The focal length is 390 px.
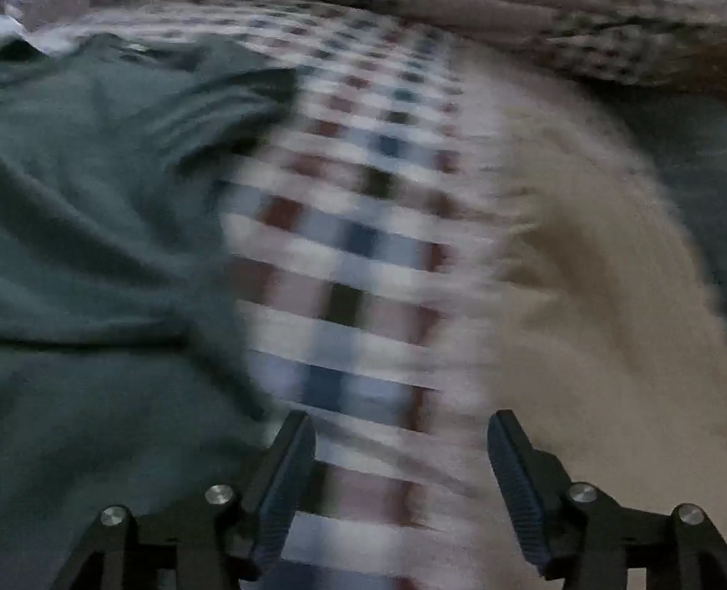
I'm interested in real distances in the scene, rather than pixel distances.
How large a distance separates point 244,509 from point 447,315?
154 mm

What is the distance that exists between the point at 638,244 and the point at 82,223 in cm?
37.1

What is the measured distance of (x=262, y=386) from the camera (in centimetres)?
16.2

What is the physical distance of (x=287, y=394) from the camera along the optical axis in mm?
162

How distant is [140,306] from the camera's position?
155mm

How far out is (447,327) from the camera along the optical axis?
7.86 inches

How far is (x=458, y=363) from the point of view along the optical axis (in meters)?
0.19

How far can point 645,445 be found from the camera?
15.8 cm

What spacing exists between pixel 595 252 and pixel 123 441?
0.27 m

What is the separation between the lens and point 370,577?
112 mm

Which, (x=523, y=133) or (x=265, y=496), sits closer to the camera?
(x=265, y=496)

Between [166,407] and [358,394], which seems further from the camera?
[358,394]

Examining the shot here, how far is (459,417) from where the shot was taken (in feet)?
0.56

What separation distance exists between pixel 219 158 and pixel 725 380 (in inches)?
15.82

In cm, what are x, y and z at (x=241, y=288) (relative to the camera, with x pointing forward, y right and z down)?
(18.7, -6.1, -0.4)

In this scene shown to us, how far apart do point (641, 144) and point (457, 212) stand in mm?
519

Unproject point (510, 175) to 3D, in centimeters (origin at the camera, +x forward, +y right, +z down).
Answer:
(25.1, 10.2, -8.7)

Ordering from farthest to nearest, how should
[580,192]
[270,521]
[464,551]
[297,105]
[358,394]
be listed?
[297,105] > [580,192] > [358,394] > [464,551] > [270,521]

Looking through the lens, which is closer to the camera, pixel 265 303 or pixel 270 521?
pixel 270 521

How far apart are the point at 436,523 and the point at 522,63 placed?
68.2 cm

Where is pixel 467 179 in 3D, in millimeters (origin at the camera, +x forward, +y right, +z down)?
(269, 75, -86)

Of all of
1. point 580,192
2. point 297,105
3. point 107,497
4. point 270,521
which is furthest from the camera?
point 297,105

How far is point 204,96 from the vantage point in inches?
10.22
